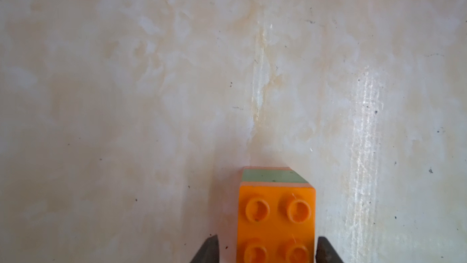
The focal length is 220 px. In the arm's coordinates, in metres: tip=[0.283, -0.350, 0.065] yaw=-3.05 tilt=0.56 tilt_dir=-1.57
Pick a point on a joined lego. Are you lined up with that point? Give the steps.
Joined lego: at (275, 253)
Where the gripper would land: (267, 246)
Gap right in the picture ≈ 0.002 m
Gap up in the picture ≈ 0.001 m
Picture right, in the arm's axes = (cos(yaw), sin(yaw)) = (cos(-3.05), sin(-3.05)) = (-0.996, -0.091)
Picture up, in the arm's axes = (-sin(yaw), cos(yaw)) = (0.091, -0.996)
Move = gap right × picture right + gap up × picture up = 0.002 × (-0.996, -0.091) + 0.001 × (0.091, -0.996) = (-0.002, -0.001) m
New position = tip + move = (0.283, -0.350) + (-0.002, -0.001) = (0.281, -0.351) m
Length of the move = √((-0.002)² + (-0.001)²) = 0.002 m
Lined up (within 0.02 m)? 0.002 < 0.02, so yes
